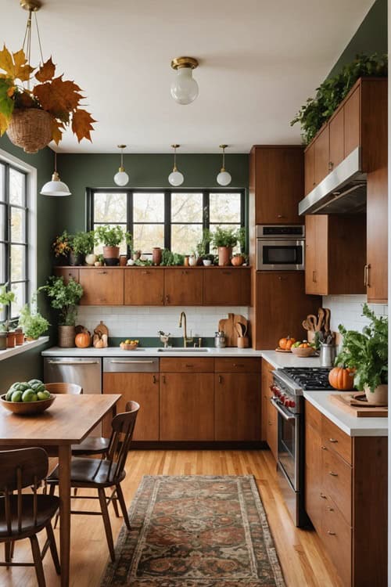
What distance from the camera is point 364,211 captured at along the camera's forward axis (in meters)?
4.22

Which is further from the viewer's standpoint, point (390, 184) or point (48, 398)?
point (48, 398)

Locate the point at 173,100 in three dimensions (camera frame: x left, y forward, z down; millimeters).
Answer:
(187, 4570, -1615)

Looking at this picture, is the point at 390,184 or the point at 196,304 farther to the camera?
the point at 196,304

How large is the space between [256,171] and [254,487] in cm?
312

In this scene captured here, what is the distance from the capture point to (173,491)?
4480 millimetres

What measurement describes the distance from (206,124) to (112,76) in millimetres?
1346

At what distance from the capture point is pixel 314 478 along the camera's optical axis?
3.46 metres

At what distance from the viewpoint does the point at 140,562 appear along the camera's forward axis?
3.29m

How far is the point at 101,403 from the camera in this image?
3805 millimetres

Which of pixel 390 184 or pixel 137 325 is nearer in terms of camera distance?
pixel 390 184

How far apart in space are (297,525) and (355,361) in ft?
4.97

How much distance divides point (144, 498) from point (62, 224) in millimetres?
3422

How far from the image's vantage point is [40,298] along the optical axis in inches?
230

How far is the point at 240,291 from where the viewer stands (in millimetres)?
6152

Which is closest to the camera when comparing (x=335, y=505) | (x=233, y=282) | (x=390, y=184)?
(x=390, y=184)

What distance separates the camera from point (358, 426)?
105 inches

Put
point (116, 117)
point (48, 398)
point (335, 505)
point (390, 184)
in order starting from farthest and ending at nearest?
1. point (116, 117)
2. point (48, 398)
3. point (335, 505)
4. point (390, 184)

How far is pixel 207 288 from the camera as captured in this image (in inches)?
243

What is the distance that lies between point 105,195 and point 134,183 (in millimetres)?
409

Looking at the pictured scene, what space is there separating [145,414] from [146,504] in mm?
1553

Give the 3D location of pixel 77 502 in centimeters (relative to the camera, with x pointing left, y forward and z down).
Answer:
(94, 431, 165)

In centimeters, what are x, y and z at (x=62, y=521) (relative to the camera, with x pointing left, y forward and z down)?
(70, 287, 120)
